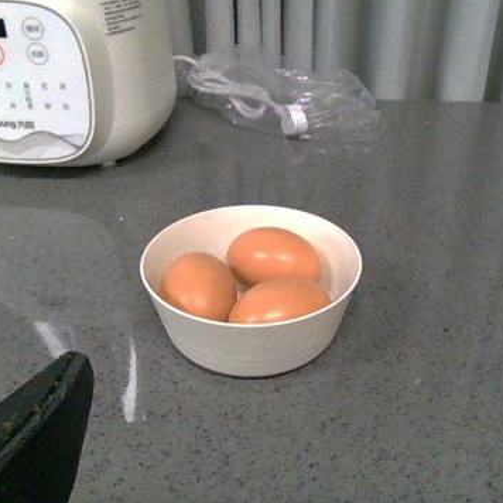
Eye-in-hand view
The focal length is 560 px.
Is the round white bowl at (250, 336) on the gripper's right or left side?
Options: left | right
left
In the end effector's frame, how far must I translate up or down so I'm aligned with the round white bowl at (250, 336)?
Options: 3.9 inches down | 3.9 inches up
3.9 inches down
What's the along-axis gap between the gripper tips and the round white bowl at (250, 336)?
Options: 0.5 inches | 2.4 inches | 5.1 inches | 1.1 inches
5.1 inches
